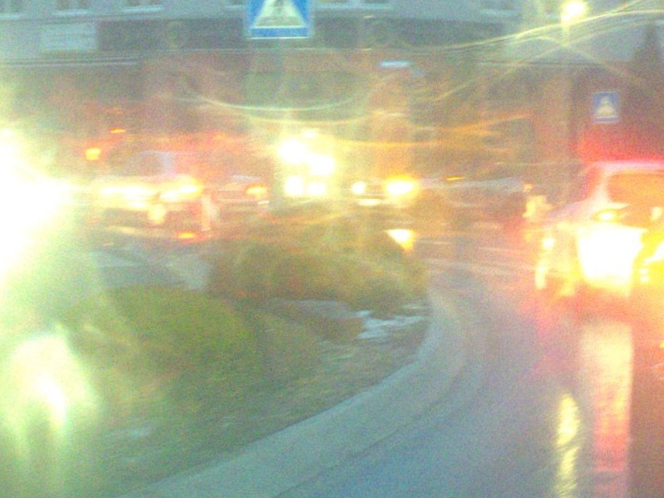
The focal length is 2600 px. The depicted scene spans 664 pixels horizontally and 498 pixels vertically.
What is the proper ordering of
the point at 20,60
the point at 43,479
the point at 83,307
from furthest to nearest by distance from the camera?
the point at 20,60, the point at 83,307, the point at 43,479

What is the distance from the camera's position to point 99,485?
1037 cm

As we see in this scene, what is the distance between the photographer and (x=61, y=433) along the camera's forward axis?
10.6 meters

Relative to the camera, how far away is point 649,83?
62.5 meters

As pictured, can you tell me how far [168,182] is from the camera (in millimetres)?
35463

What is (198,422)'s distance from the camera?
11.2m

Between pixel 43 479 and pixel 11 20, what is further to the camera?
pixel 11 20

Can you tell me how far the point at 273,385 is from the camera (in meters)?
13.5

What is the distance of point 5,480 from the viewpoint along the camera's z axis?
948cm

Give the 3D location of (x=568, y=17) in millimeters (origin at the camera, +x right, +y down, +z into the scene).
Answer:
(6074, -5897, 66399)

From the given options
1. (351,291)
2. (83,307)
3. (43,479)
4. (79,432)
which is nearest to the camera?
(43,479)

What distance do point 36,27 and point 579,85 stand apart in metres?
14.0

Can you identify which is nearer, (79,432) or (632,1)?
(79,432)

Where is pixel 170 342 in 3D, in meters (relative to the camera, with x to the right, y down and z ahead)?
(-0.80, 0.46, 13.05)

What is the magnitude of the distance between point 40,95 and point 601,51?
1467 cm

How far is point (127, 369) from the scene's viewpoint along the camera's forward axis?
1261cm

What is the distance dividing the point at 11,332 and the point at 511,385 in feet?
19.0

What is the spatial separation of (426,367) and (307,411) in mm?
2559

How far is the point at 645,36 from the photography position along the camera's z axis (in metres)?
69.1

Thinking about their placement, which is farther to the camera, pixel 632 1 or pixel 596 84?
pixel 632 1

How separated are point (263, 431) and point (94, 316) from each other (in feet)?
5.54

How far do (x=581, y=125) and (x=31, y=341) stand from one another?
5165 centimetres

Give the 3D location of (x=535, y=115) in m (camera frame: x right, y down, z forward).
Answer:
(5.14, -3.35, 65.65)
